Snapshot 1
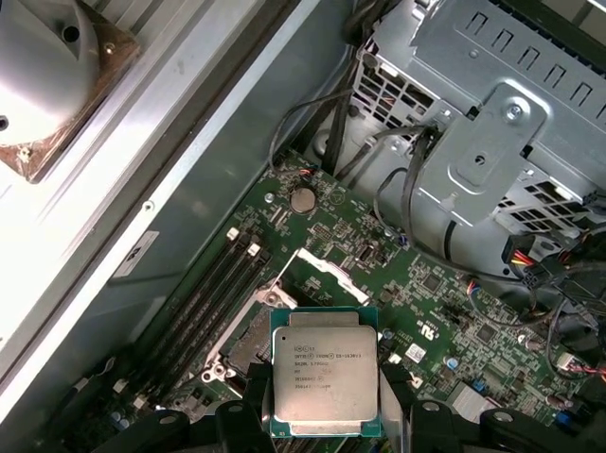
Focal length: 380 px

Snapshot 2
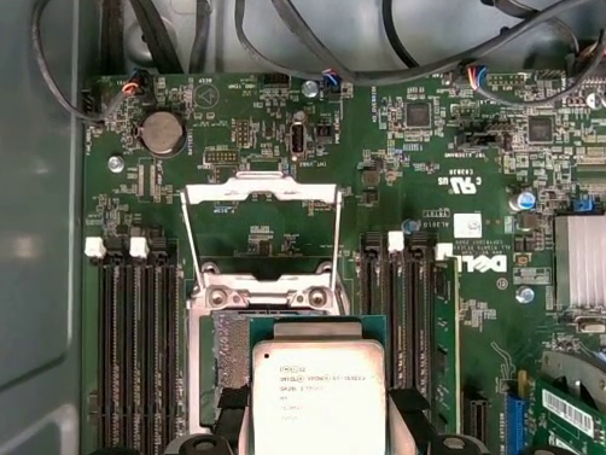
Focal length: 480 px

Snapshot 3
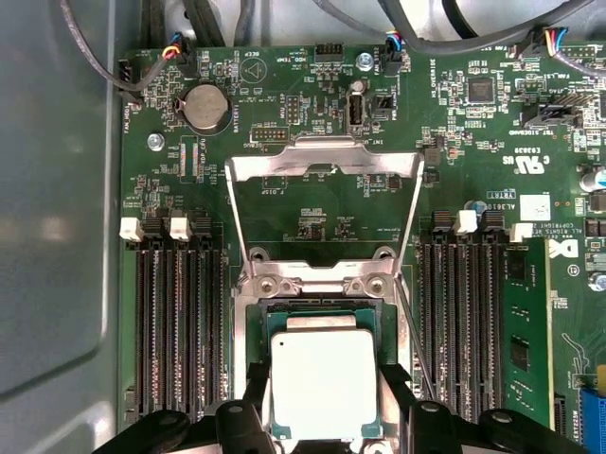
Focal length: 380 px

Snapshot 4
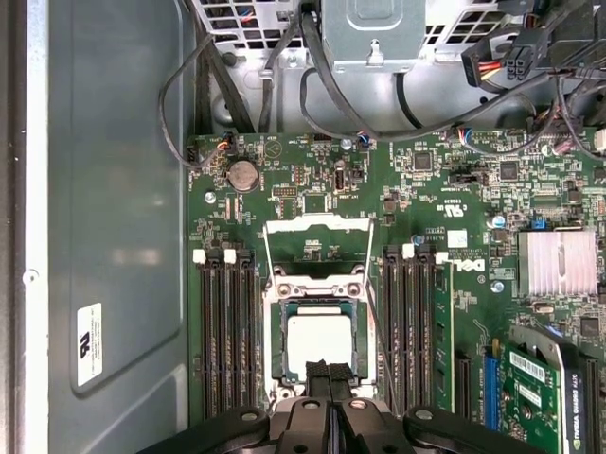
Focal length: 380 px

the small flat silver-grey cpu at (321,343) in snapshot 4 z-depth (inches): 9.7
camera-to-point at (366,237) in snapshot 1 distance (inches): 11.9
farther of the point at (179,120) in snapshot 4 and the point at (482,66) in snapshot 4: point at (179,120) in snapshot 4
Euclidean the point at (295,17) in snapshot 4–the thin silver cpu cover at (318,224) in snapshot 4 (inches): 5.1
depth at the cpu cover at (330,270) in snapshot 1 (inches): 11.9
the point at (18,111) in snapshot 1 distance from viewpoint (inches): 11.5
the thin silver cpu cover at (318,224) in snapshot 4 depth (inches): 10.1
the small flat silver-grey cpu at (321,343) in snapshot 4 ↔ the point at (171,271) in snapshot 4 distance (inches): 4.3
